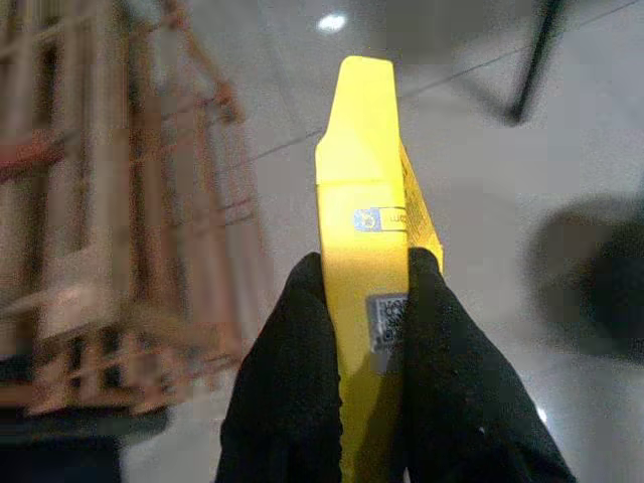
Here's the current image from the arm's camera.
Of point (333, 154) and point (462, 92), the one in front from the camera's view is point (333, 154).
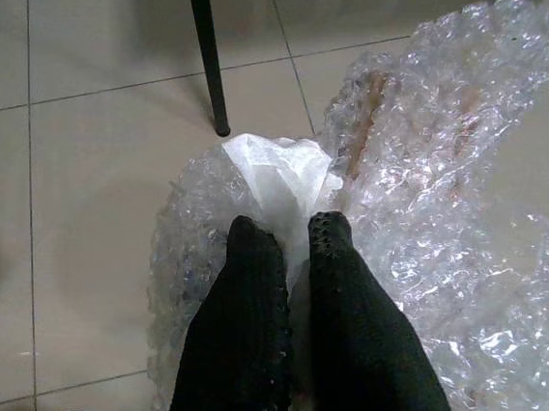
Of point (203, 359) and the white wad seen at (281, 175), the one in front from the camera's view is point (203, 359).
